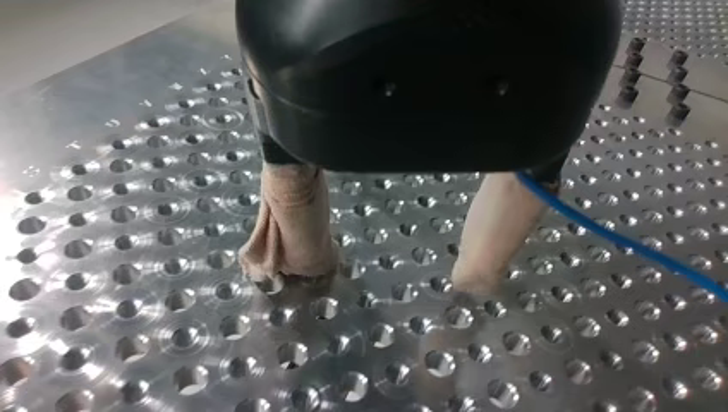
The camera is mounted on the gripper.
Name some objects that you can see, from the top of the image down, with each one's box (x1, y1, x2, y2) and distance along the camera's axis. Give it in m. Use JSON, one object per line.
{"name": "black metal bolt", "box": [628, 38, 646, 53], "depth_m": 0.379}
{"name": "black metal bolt", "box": [668, 50, 689, 67], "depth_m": 0.370}
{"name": "black metal bolt", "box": [625, 53, 644, 69], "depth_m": 0.357}
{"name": "black metal bolt", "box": [668, 67, 689, 84], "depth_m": 0.351}
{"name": "black metal bolt", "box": [620, 69, 642, 88], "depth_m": 0.339}
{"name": "black metal bolt", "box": [668, 84, 690, 105], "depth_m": 0.329}
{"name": "black metal bolt", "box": [618, 86, 639, 106], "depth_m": 0.316}
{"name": "black metal bolt", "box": [670, 103, 690, 122], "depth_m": 0.307}

